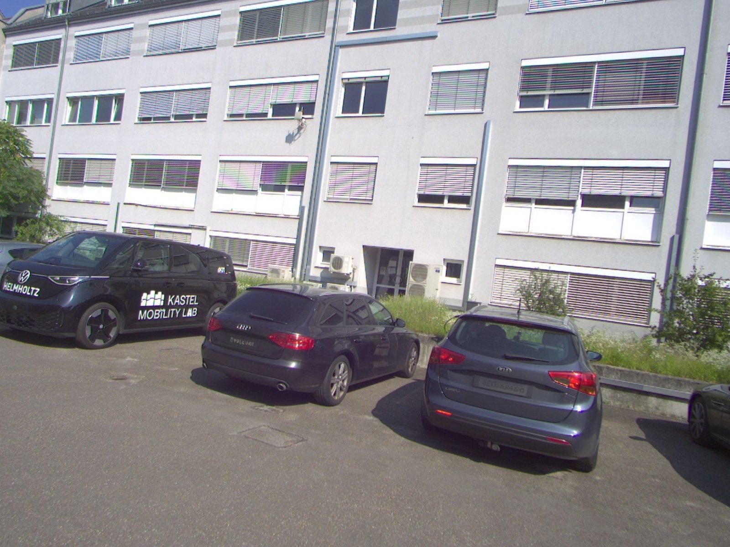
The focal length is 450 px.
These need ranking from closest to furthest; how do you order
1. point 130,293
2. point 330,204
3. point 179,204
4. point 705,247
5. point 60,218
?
point 130,293 → point 705,247 → point 330,204 → point 179,204 → point 60,218

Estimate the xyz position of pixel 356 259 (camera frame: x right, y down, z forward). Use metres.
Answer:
(-0.34, -0.48, 16.16)

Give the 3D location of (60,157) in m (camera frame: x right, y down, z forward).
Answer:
(-15.68, -5.72, 22.61)

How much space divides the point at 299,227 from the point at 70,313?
1104cm

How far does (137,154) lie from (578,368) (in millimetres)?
21572

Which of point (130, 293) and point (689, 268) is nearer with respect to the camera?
point (130, 293)

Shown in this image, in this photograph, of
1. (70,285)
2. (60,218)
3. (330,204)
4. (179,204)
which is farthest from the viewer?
(60,218)

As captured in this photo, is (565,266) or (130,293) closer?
(130,293)

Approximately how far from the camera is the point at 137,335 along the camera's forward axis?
8.48 meters

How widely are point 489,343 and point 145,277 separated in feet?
19.9

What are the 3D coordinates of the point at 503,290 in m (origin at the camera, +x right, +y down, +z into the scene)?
(4.33, 0.53, 14.39)

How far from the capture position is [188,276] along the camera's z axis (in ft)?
28.6

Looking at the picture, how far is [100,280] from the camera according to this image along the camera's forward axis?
687 cm

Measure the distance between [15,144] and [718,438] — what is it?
27.1m

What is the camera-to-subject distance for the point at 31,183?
2000 centimetres

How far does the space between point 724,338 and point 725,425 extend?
5648 mm

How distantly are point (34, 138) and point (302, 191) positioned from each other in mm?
15478

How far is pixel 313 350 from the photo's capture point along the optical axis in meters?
5.25

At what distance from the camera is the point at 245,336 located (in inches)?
209

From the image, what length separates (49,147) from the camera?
75.2ft

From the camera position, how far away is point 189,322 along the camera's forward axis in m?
8.95

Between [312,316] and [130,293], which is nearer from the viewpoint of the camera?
[312,316]

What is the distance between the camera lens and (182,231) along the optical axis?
1926 cm
